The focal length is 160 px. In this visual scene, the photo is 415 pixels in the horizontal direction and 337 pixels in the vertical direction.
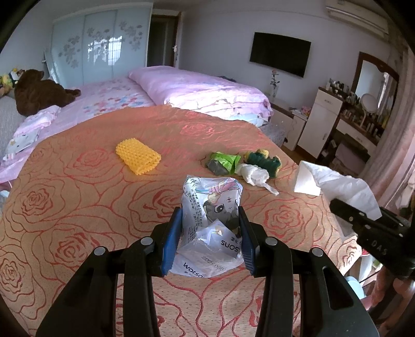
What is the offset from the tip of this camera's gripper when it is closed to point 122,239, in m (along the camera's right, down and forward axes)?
(-0.091, 0.036, 0.012)

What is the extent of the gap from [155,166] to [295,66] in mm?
2153

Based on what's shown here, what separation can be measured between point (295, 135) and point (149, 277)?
183.3cm

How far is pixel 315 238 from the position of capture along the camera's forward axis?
0.575 ft

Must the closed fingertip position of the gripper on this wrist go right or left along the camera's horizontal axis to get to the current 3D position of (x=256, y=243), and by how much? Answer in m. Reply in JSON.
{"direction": "right", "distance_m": 0.026}

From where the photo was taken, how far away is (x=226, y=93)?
33.73 inches

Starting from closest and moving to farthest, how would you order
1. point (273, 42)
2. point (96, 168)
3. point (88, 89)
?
1. point (96, 168)
2. point (88, 89)
3. point (273, 42)

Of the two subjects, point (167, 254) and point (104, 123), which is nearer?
point (167, 254)

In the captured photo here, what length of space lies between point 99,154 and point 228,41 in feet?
9.887

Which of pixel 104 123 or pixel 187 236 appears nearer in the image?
pixel 187 236

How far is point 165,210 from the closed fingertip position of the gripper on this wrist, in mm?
73

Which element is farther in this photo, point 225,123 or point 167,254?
point 225,123

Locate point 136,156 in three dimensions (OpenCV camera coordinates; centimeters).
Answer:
(-10.5, -2.4, 22.1)

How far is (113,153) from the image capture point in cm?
24.7

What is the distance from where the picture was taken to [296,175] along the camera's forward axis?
199 millimetres

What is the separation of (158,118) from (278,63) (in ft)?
6.878

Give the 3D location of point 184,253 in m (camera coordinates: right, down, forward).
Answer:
(-0.015, 0.052, 0.093)

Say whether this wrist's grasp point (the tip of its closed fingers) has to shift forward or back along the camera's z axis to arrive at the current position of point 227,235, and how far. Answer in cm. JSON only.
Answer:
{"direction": "back", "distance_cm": 3.6}

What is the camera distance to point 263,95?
1044 millimetres

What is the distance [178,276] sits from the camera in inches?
5.00

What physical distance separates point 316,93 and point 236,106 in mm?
1340

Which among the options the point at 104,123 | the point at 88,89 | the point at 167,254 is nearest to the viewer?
the point at 167,254

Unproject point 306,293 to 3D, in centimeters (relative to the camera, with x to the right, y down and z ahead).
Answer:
(4.4, 5.4, 4.5)

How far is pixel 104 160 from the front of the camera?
0.228 meters

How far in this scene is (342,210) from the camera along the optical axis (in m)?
0.131

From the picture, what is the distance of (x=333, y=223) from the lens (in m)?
0.196

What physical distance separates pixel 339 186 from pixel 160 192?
228 mm
